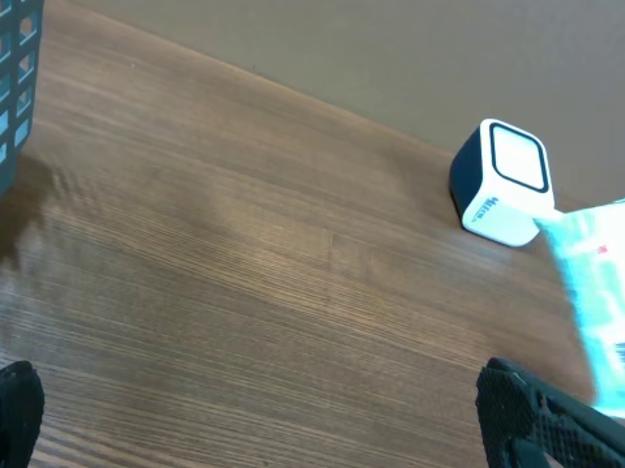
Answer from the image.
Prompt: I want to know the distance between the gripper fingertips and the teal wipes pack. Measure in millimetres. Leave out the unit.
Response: 230

